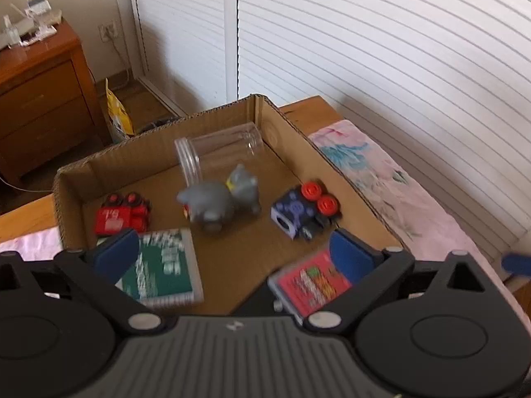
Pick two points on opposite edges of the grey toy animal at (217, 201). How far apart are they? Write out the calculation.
Real size ≈ 7.2 cm
Edges: (186, 216), (257, 184)
Size in the image = √((257 − 186)² + (216 − 184)²) = 78 px
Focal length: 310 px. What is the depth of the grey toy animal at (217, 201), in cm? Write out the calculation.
Distance from the camera = focal length × real size / size in the image = 310 × 7.2 / 78 = 28.6 cm
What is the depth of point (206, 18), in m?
0.819
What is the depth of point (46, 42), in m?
0.834
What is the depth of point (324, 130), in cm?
41.6
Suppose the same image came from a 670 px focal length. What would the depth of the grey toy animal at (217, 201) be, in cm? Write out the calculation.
Distance from the camera = focal length × real size / size in the image = 670 × 7.2 / 78 = 61.8 cm
